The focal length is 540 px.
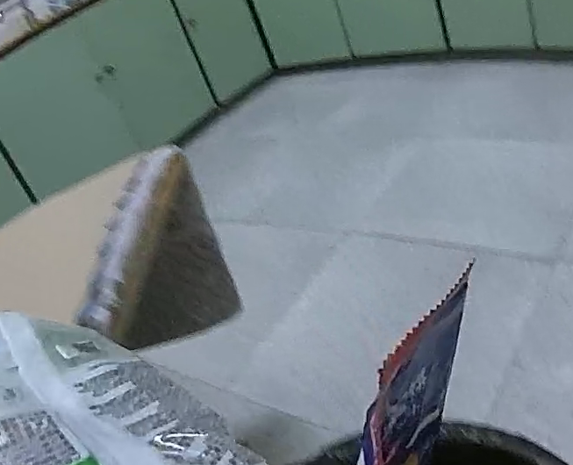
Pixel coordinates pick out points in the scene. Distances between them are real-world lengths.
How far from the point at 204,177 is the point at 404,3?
1.047 metres

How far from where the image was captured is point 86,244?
46.1 centimetres

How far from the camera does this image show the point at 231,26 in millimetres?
2405

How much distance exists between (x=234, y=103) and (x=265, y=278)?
4.941 ft

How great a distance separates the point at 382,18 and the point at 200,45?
0.779 meters

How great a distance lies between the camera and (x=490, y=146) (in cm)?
137.8

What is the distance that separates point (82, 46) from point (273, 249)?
1.210 m

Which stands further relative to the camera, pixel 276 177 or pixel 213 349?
pixel 276 177

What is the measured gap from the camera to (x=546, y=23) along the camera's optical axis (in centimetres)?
170.7

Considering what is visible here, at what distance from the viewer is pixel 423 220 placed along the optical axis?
1.197m

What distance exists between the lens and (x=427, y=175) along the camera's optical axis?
4.455 ft

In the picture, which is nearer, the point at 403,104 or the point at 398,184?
the point at 398,184

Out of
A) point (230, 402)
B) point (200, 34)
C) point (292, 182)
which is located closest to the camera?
point (230, 402)

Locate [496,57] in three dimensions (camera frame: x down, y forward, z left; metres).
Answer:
(-0.722, 1.930, -0.778)

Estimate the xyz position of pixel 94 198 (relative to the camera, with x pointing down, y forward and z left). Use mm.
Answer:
(-43, 552, 205)

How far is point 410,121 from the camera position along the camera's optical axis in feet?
5.488

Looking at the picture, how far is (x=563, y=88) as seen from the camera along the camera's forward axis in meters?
1.558

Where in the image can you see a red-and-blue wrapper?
[421,378]
